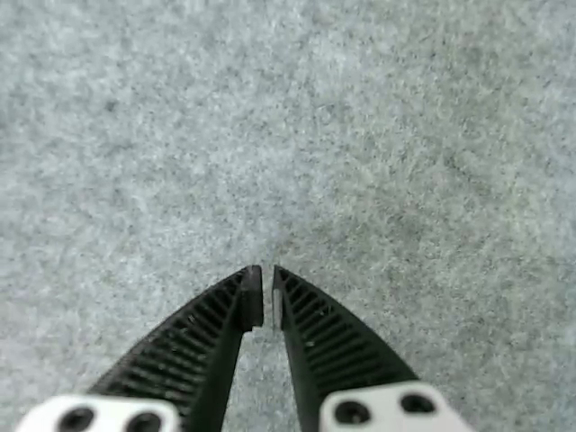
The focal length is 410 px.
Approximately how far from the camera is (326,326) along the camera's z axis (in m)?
0.10

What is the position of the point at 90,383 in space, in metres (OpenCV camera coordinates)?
(-0.063, 0.059, 0.140)

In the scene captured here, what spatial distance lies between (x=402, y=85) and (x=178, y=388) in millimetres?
118

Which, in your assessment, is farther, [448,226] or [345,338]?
[448,226]

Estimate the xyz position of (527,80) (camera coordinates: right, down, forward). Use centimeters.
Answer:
(9.0, -4.7, 14.7)

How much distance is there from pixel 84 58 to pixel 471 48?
13.1 cm

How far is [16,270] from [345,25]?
0.448ft

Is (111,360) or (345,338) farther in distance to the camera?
(111,360)

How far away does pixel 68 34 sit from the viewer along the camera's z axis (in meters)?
0.13

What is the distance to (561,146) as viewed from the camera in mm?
149

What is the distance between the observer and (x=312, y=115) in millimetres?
140

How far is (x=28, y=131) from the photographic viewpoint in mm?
133

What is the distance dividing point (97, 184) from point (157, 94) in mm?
36

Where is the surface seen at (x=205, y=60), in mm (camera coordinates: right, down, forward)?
(-24, -50, 136)

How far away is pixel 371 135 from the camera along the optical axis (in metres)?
0.14

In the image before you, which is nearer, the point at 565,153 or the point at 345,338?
the point at 345,338

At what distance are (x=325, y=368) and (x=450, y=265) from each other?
8.0 cm

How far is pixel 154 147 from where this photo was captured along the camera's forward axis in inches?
5.36

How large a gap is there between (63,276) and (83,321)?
1.6 cm

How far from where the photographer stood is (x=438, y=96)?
0.14 m

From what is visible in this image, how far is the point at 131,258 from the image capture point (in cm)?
13.8
